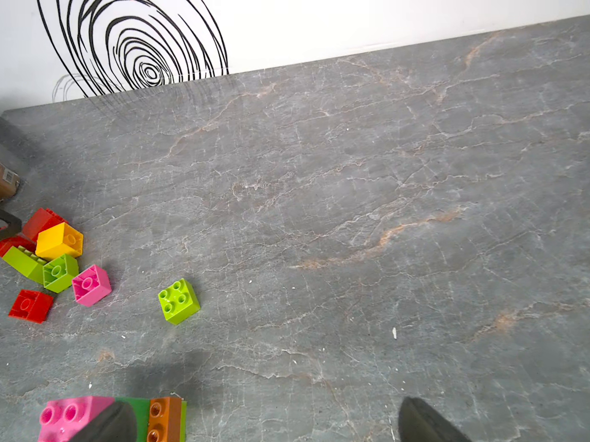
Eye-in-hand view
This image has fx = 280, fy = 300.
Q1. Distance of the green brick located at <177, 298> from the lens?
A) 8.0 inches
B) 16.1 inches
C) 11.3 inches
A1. C)

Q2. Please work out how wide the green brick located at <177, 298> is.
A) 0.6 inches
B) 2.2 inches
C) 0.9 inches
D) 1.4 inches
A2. D)

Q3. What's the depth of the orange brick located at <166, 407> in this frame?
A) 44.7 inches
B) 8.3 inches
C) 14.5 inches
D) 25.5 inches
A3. B)

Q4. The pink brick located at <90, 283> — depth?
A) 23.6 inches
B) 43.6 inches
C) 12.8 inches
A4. C)

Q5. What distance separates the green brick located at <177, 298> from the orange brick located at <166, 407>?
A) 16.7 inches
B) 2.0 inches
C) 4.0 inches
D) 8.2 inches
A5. C)

